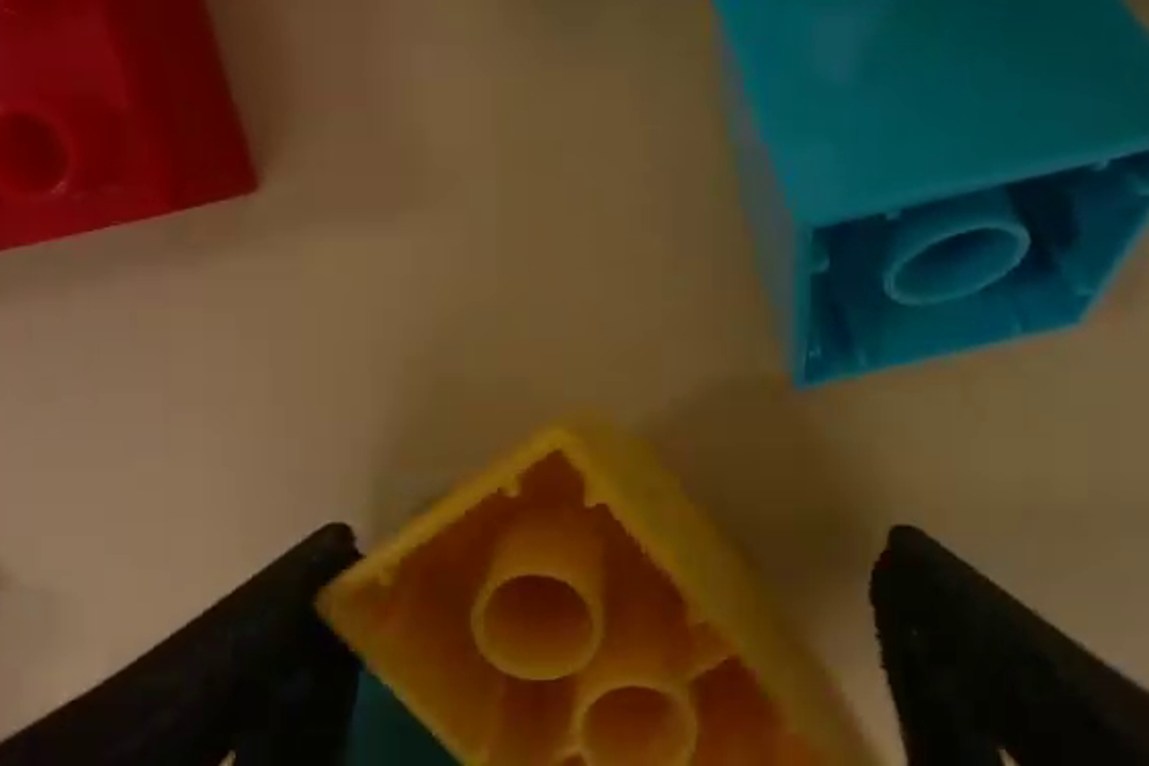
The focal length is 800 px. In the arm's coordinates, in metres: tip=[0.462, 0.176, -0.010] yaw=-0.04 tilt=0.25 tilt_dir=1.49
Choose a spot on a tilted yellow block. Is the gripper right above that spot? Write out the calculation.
Tilted yellow block: at (648, 592)
Where the gripper would land: (617, 572)
Offset right in the picture ≈ 0.004 m
Offset up in the picture ≈ 0.002 m
Picture right, in the arm's axes = (cos(yaw), sin(yaw)) = (cos(-0.04), sin(-0.04)) = (0.999, -0.040)
Picture up, in the arm's axes = (-sin(yaw), cos(yaw)) = (0.040, 0.999)
Move = offset right × picture right + offset up × picture up = 0.004 × (0.999, -0.040) + 0.002 × (0.040, 0.999) = (0.004, 0.002) m
New position = tip + move = (0.462, 0.176) + (0.004, 0.002) = (0.466, 0.178) m
Distance to move = √(0.004² + 0.002²) = 0.004 m
Lined up (within 0.02 m)? 0.004 < 0.02, so yes
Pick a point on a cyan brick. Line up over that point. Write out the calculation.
Cyan brick: at (947, 70)
Where the gripper would land: (617, 572)
Offset right in the picture ≈ 0.028 m
Offset up in the picture ≈ 0.057 m
Picture right, in the arm's axes = (cos(yaw), sin(yaw)) = (cos(-0.04), sin(-0.04)) = (0.999, -0.040)
Picture up, in the arm's axes = (-sin(yaw), cos(yaw)) = (0.040, 0.999)
Move = offset right × picture right + offset up × picture up = 0.028 × (0.999, -0.040) + 0.057 × (0.040, 0.999) = (0.030, 0.056) m
New position = tip + move = (0.462, 0.176) + (0.030, 0.056) = (0.492, 0.232) m
Distance to move = √(0.030² + 0.056²) = 0.064 m
Lined up before moving (within 0.02 m)? 0.064 ≥ 0.02, so no
